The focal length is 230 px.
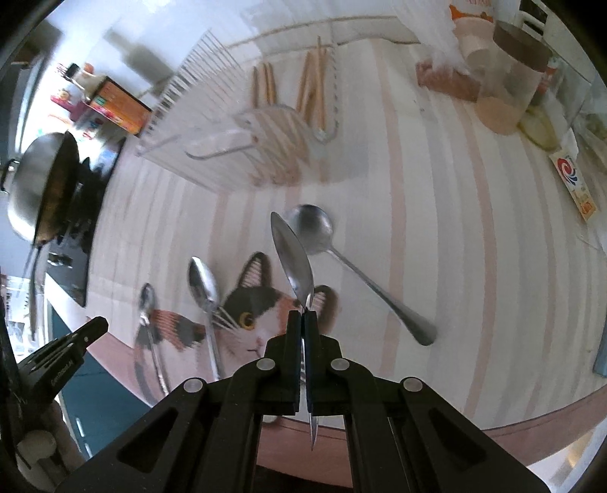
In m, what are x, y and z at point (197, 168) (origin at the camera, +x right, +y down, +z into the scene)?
(-0.085, -0.073, 0.167)

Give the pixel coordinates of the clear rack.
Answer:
[235,137]

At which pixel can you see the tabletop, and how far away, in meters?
(436, 212), 0.164 meters

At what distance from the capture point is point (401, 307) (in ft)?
0.53

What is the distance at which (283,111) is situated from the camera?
104 millimetres

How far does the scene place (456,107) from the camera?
166 millimetres

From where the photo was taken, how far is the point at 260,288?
19.8 cm

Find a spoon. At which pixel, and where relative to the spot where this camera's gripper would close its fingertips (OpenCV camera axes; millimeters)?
(294, 261), offset (-5, -35, -2)

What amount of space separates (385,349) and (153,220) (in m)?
0.31

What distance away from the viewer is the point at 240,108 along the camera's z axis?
0.808 feet

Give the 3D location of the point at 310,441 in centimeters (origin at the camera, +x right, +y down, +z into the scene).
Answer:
(0.7, 16.4, 16.1)

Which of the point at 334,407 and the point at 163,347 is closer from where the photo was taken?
the point at 334,407

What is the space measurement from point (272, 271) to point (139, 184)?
0.29 meters

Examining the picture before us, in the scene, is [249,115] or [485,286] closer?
[249,115]

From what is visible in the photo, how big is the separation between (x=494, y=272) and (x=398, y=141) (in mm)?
142

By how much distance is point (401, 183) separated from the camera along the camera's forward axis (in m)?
0.18

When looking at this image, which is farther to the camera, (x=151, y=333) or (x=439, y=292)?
(x=151, y=333)

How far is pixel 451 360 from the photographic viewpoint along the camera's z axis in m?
0.14

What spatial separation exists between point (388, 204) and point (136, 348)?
0.34m

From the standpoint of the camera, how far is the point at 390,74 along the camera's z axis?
0.19m
